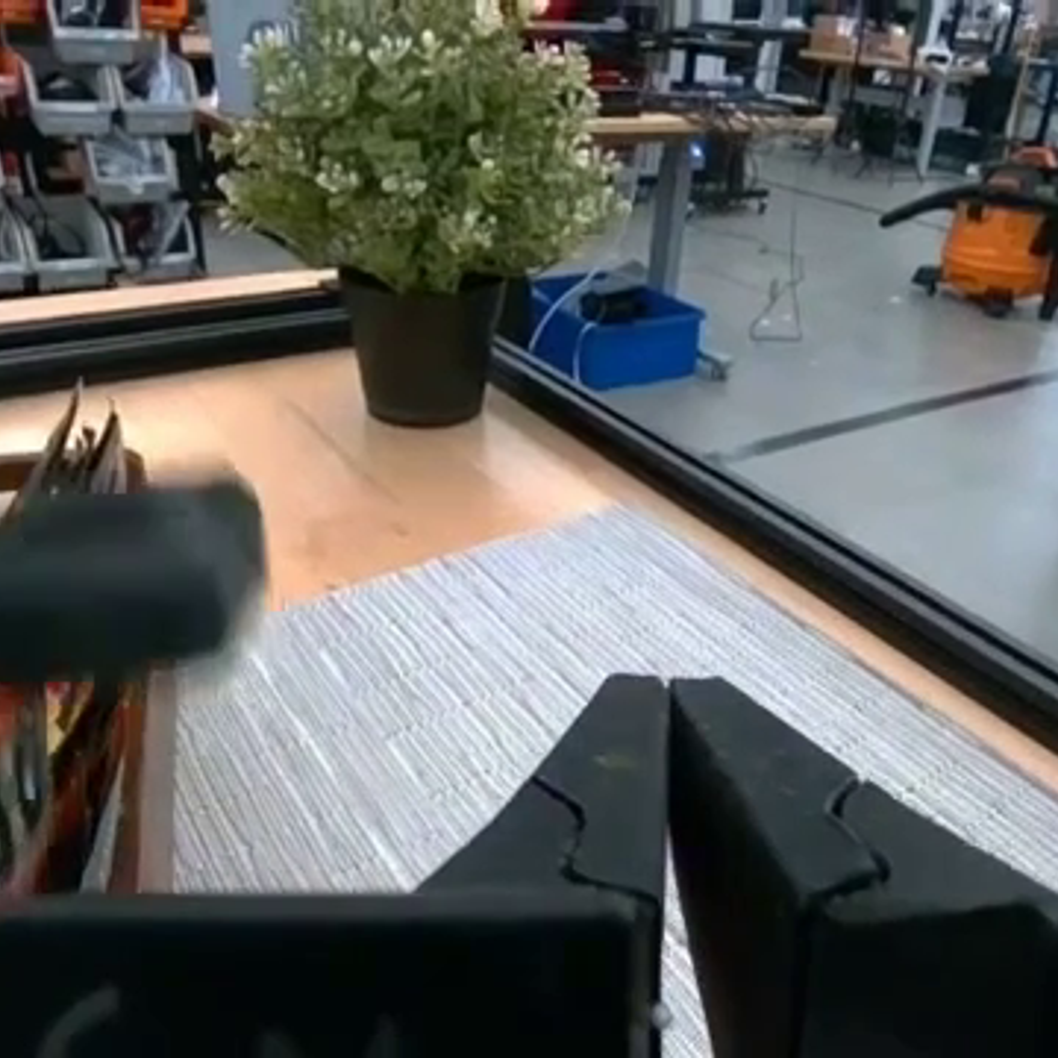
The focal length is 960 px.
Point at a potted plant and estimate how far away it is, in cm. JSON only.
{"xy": [418, 166], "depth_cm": 39.7}
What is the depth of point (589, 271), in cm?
323.5
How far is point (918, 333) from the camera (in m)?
3.561
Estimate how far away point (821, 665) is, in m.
0.351
